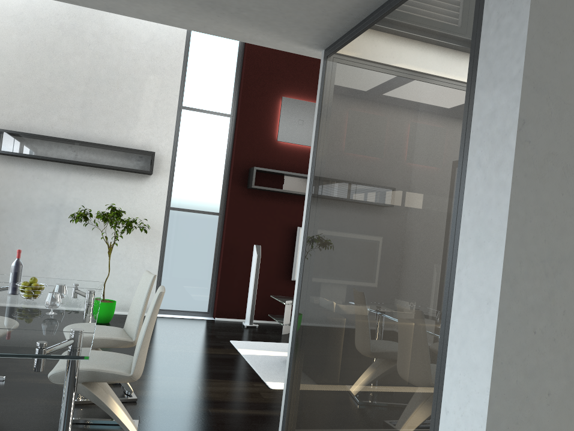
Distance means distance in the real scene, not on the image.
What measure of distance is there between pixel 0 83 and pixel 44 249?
2.24m

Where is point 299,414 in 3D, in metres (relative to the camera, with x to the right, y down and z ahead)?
(0.08, 1.25, 3.35)

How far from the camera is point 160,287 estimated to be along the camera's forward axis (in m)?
3.52

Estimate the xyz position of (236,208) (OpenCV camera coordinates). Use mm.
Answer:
(-745, -98, 7905)

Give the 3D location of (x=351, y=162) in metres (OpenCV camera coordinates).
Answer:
(0.37, -0.31, 3.05)

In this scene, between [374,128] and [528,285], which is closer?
[528,285]

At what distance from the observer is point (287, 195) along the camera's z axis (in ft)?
26.7

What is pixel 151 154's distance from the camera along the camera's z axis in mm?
7233

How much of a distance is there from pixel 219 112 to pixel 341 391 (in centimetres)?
592

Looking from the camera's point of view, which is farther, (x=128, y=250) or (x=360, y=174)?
(x=128, y=250)

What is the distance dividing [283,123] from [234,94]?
0.88 meters

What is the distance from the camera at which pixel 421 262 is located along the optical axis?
2.24 m

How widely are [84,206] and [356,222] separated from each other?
212 inches

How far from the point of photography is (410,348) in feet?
7.34

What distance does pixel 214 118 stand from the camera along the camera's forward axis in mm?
8016

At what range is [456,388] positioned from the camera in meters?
1.92

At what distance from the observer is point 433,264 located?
84.6 inches

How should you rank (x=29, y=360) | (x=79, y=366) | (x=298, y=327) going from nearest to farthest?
(x=79, y=366) → (x=298, y=327) → (x=29, y=360)

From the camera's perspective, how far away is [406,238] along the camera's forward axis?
7.80 feet

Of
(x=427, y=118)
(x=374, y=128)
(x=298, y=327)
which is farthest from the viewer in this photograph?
(x=298, y=327)

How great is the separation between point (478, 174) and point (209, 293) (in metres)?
6.48

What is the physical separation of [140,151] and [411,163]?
545 centimetres

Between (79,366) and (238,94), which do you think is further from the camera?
(238,94)
